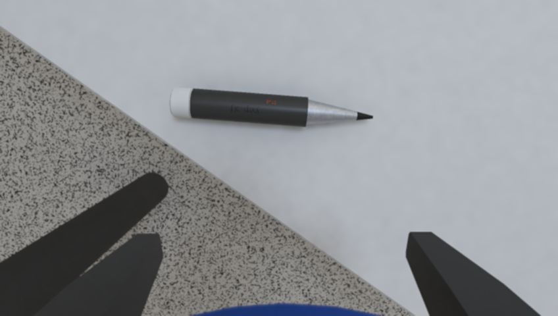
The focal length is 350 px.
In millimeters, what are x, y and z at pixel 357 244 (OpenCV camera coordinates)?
(56, 61, 249)

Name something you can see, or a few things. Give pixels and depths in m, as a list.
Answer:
- marker [256, 108]: 0.213 m

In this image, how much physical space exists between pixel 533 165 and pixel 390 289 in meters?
0.130

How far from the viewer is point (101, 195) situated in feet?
3.314

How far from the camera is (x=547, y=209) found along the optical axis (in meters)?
0.242

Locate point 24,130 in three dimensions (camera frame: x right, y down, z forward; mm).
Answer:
(-708, -76, 976)

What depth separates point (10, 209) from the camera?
1022 millimetres

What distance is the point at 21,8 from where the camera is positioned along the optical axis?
222 millimetres

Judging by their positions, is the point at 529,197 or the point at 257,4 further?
the point at 529,197

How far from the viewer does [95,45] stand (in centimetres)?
22.5

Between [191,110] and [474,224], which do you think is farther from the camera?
[474,224]

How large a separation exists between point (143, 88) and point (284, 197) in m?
0.118

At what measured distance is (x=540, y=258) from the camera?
24.9 cm

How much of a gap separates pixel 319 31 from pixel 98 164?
94.4 centimetres

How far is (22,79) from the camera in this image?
950mm

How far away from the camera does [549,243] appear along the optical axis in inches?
9.72

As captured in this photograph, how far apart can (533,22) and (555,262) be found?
166 millimetres
